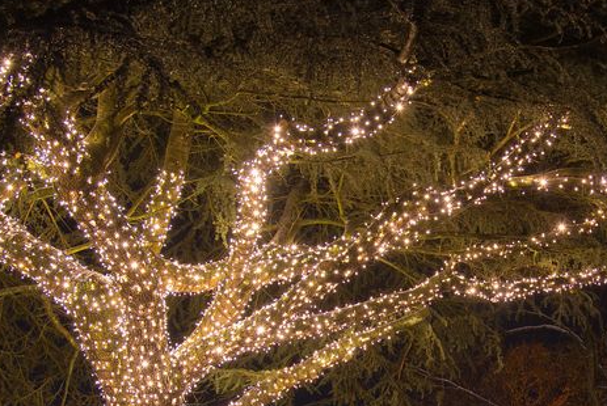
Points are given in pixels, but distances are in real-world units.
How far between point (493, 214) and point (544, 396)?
496 inches

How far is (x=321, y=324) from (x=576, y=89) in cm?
416

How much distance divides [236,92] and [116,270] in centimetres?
246

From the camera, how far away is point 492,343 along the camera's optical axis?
47.9ft

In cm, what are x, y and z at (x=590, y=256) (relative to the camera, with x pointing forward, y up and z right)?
(1164, -59, 316)

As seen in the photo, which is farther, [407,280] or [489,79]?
[407,280]

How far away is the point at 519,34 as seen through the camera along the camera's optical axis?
9001mm

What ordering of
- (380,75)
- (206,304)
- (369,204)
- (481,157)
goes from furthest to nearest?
(206,304) → (369,204) → (481,157) → (380,75)

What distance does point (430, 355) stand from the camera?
537 inches

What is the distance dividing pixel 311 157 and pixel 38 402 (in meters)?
6.61

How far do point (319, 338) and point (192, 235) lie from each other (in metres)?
2.83

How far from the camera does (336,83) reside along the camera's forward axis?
372 inches

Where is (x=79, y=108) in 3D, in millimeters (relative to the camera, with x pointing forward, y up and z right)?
(12070, 1067, -2533)

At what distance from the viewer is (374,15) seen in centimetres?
819

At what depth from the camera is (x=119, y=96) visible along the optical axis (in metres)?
8.67

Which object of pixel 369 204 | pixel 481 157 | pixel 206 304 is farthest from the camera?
pixel 206 304

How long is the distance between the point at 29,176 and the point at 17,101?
15.7 feet

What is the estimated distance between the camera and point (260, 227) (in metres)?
11.5

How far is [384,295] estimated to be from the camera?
1286 cm

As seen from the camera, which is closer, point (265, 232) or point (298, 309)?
point (298, 309)

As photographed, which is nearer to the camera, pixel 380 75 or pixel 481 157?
pixel 380 75

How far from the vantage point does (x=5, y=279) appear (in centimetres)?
1461

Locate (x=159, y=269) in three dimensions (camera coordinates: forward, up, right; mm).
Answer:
(11296, -710, -1542)
